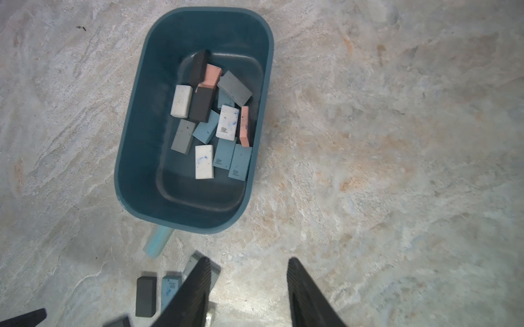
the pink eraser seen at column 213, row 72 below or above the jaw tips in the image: Above.
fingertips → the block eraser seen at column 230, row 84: 0.218 m.
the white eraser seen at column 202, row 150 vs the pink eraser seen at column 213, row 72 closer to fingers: The white eraser.
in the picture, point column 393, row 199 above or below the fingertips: Above.
